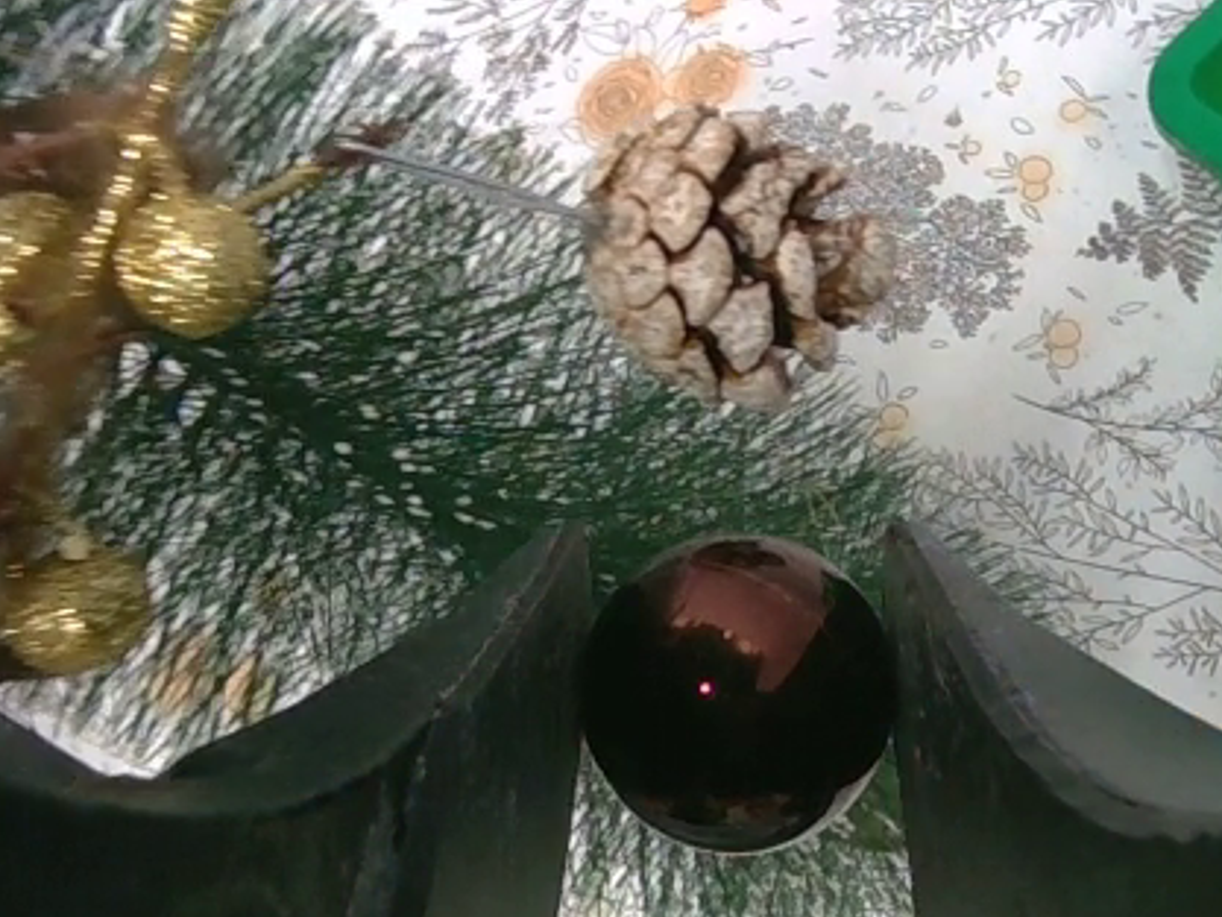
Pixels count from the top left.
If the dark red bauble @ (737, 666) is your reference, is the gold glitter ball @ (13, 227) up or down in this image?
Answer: up
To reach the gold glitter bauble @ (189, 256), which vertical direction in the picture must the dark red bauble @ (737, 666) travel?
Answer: up
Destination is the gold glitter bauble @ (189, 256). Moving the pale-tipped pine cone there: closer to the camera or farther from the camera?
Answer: closer
